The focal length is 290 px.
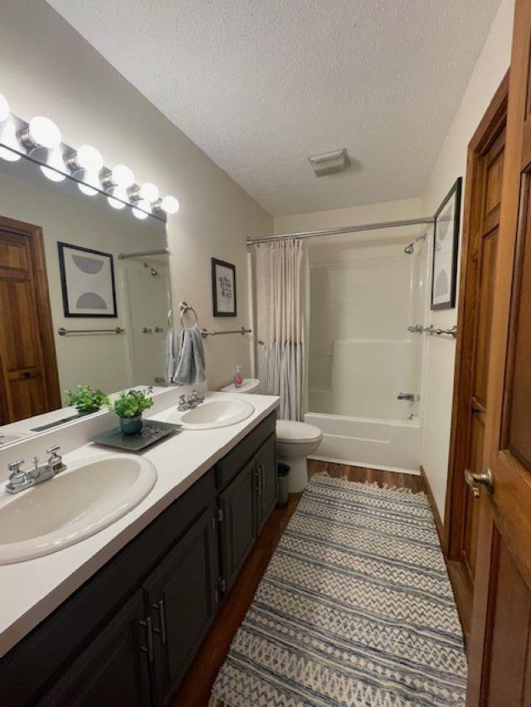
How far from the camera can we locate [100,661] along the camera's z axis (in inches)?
25.6

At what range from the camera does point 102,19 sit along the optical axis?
106 cm

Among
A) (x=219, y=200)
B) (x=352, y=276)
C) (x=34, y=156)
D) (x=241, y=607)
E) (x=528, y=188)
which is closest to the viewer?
(x=528, y=188)

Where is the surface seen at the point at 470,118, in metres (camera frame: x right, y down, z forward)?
(0.93, -1.07, 1.32)

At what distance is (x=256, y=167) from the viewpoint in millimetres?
2080

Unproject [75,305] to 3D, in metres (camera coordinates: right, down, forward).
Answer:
(-0.75, -0.19, 1.14)

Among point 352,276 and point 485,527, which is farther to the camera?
point 352,276

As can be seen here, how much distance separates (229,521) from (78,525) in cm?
69

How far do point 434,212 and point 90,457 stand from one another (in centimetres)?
248

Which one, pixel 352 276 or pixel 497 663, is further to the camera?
pixel 352 276

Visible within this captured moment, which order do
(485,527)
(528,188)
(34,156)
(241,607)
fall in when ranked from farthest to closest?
(241,607) → (34,156) → (485,527) → (528,188)

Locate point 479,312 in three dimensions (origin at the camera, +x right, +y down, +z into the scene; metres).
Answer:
(0.94, -0.18, 1.27)

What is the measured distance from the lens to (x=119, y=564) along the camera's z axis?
694 millimetres

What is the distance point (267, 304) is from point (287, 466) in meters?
1.38

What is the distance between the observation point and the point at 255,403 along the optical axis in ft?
5.62

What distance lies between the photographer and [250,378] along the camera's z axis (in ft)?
8.67

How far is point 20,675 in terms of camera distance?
0.50 m

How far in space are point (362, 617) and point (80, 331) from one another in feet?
5.61

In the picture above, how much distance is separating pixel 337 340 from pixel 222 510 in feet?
7.87

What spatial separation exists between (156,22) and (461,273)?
1583 millimetres

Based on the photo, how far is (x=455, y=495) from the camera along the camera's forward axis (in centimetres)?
143

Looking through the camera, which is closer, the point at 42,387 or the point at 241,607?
the point at 42,387

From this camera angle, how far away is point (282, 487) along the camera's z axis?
6.53 feet
